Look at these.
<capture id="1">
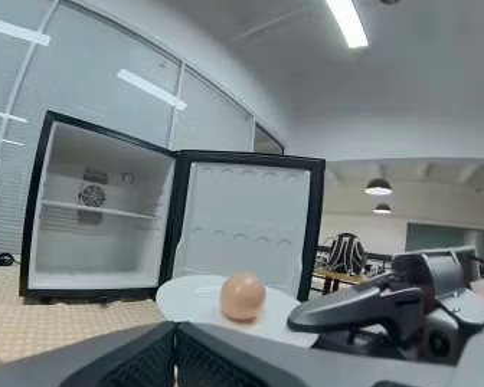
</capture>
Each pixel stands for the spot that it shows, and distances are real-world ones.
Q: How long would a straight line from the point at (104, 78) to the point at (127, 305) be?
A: 139.0 centimeters
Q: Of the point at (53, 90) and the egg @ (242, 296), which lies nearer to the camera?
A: the egg @ (242, 296)
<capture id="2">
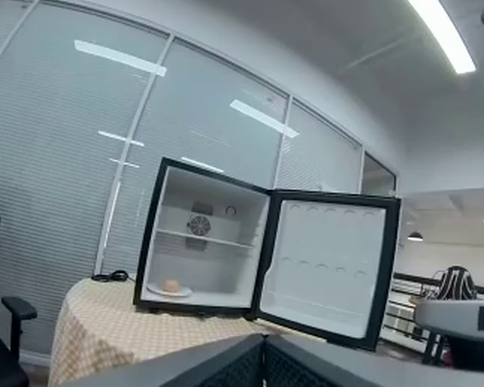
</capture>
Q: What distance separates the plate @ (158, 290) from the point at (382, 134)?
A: 311.9 centimeters
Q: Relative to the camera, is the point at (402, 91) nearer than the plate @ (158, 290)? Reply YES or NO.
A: NO
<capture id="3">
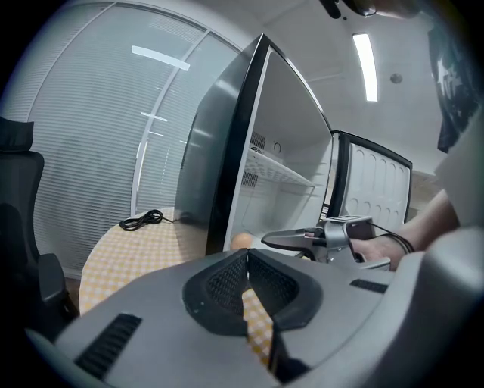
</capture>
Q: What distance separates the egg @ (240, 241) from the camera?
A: 23.2 centimeters
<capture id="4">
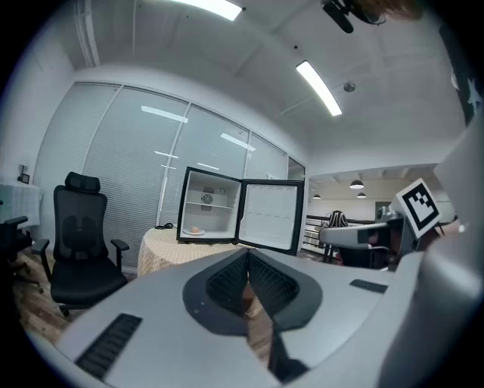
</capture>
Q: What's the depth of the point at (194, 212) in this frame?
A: 87.0 centimeters
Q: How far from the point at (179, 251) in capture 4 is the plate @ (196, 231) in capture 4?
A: 20.2 centimeters
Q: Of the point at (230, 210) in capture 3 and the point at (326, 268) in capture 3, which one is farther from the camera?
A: the point at (230, 210) in capture 3
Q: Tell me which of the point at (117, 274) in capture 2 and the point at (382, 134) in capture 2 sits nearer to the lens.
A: the point at (117, 274) in capture 2
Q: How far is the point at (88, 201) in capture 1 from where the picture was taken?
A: 60.0 centimeters
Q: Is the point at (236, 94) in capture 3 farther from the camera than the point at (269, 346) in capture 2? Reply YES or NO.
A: YES
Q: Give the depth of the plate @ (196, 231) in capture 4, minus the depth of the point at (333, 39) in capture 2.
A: -167.6 centimeters
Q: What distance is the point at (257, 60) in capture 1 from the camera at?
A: 275.4 centimeters
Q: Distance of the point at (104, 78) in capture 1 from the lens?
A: 114.9 centimeters
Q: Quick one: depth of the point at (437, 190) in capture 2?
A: 244.6 centimeters
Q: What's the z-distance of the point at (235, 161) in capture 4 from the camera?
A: 173.2 centimeters
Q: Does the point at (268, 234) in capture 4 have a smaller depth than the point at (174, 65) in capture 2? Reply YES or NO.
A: YES
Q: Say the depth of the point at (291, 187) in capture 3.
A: 45.1 centimeters
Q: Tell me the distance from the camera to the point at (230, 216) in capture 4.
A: 89.7 centimeters
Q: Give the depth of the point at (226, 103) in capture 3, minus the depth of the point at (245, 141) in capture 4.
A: -171.9 centimeters
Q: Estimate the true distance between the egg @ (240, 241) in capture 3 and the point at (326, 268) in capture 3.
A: 19.1 centimeters
